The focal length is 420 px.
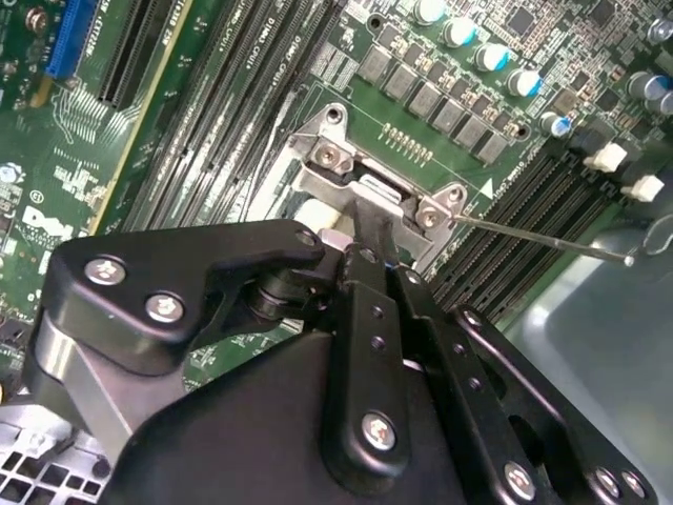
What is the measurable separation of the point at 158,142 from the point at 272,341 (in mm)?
101

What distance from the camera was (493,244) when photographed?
17.4 cm

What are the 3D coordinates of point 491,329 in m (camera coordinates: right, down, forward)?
(0.045, 0.023, 0.119)

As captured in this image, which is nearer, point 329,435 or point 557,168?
point 329,435

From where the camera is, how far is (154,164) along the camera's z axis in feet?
0.510

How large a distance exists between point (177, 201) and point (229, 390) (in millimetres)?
115

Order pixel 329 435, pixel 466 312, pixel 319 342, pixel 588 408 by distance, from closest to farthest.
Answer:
pixel 329 435 < pixel 319 342 < pixel 466 312 < pixel 588 408

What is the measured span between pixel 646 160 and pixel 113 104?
19.9cm

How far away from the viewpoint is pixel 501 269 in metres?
0.179

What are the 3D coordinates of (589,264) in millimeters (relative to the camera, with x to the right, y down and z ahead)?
(110, 6, 178)

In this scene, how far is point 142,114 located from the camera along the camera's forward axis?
0.391ft

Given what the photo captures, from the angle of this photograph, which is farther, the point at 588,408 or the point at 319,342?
the point at 588,408

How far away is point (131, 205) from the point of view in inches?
6.30

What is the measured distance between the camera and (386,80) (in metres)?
0.144

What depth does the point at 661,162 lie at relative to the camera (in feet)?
0.533

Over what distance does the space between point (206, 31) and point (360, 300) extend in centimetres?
10.3

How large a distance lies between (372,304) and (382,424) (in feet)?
0.111

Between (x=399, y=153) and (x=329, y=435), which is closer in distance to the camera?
(x=329, y=435)

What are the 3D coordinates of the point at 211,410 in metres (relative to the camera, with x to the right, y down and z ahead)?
(-0.018, 0.024, 0.061)

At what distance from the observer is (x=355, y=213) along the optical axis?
153mm

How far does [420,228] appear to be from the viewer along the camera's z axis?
16.7 cm

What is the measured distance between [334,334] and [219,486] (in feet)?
0.138

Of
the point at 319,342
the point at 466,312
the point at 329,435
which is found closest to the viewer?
the point at 329,435
